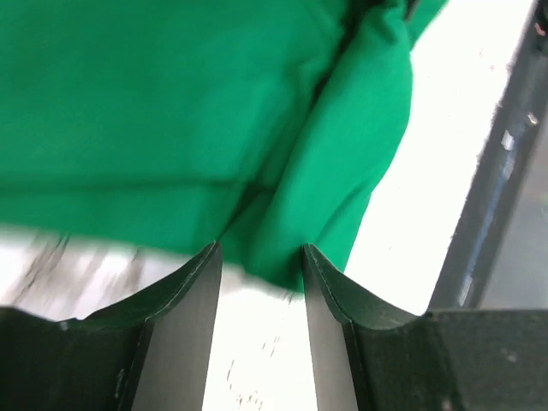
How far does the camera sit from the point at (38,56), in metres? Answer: 0.116 metres.
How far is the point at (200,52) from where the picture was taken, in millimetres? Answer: 144 millimetres.
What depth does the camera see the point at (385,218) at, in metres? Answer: 0.263 metres.
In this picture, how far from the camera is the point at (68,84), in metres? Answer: 0.121 metres.
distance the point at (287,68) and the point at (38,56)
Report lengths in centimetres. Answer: 10.3 centimetres.
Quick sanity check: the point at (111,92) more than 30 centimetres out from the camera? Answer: No.
